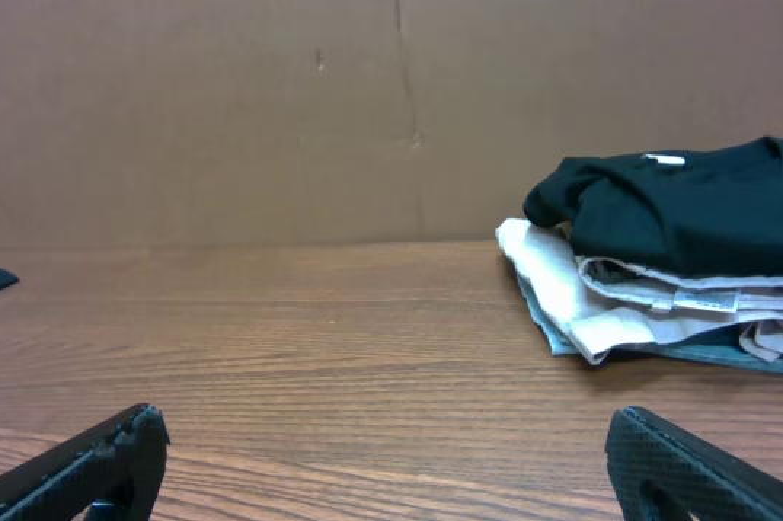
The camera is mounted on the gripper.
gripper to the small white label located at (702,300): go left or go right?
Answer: Right
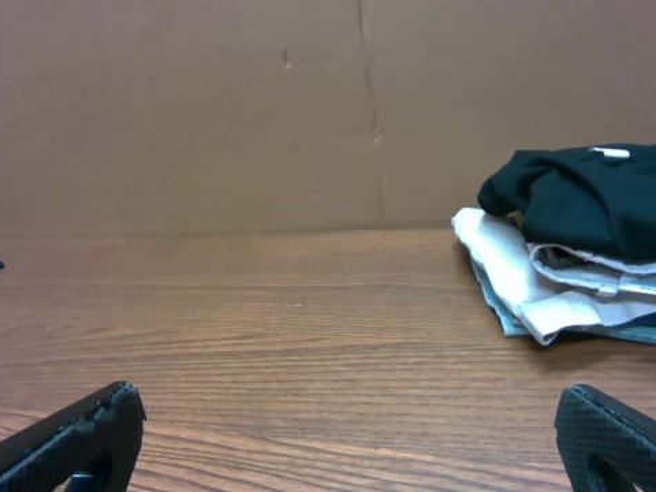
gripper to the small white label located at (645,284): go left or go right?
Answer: Right
